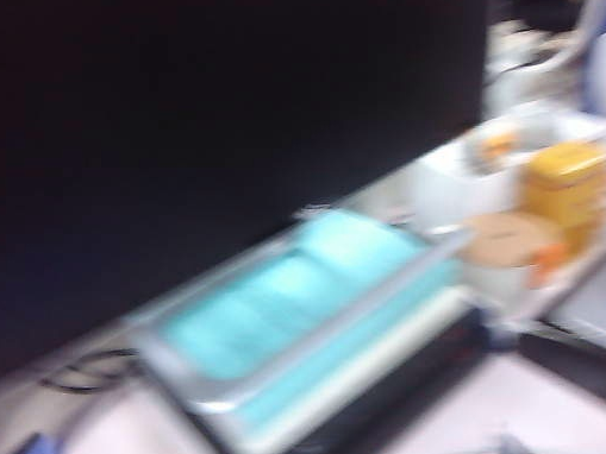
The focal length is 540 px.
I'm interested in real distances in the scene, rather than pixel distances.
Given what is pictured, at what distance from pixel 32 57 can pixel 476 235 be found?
1.490 ft

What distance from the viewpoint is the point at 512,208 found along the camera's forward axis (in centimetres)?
64.2

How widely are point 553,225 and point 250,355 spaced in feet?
1.256

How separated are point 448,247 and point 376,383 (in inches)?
6.15

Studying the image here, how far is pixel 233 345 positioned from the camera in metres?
0.448

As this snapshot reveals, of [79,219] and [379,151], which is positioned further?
[379,151]

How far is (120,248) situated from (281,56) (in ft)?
0.535

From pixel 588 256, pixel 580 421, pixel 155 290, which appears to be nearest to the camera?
pixel 155 290

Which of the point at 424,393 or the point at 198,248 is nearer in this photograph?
the point at 198,248

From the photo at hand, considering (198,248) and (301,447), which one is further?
(301,447)

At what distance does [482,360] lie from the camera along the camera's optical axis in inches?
20.62

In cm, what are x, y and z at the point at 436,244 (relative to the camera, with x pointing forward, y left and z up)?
(53.8, -13.4, -1.7)

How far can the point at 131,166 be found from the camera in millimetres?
324

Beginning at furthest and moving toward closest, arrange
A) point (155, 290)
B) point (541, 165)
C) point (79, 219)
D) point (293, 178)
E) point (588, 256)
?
point (588, 256) > point (541, 165) > point (293, 178) > point (155, 290) > point (79, 219)

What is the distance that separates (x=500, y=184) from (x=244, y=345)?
1.173ft

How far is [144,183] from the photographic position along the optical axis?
33.3cm

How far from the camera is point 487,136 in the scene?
60.3 centimetres

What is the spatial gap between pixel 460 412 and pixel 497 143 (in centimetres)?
29.9

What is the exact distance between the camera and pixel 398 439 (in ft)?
1.526

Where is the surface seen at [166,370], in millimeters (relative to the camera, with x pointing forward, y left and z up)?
(434, 109, -114)

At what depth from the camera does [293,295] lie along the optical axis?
49.6 centimetres

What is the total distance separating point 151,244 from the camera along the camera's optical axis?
1.156 feet

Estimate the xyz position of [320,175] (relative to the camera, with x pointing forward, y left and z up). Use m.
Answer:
(0.432, -0.014, 0.041)
